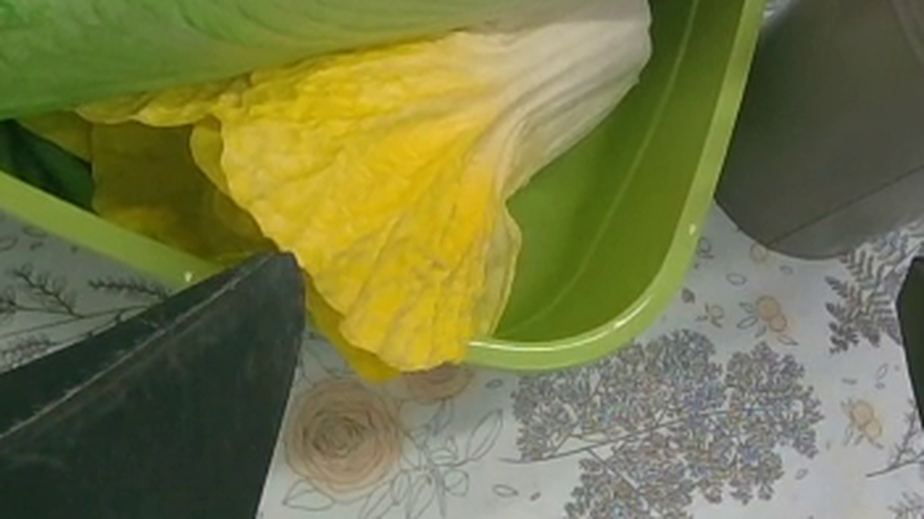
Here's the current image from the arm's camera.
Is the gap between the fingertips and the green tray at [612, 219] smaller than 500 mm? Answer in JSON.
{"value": true}
